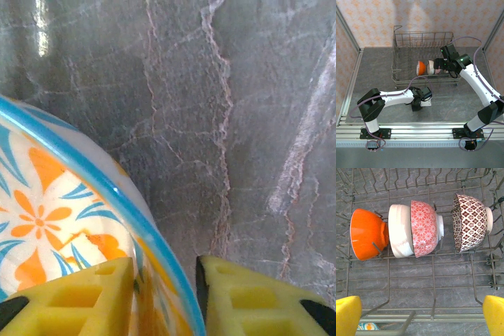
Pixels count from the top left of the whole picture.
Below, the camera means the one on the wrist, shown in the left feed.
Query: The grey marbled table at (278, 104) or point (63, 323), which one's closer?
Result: point (63, 323)
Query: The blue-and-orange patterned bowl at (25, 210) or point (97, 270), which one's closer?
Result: point (97, 270)
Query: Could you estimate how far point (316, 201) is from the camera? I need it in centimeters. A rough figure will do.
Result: 10cm
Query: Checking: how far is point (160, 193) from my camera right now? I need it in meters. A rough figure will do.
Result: 0.10m
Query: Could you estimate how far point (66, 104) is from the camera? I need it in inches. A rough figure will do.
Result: 4in
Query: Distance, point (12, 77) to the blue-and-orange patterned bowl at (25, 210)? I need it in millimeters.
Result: 47mm
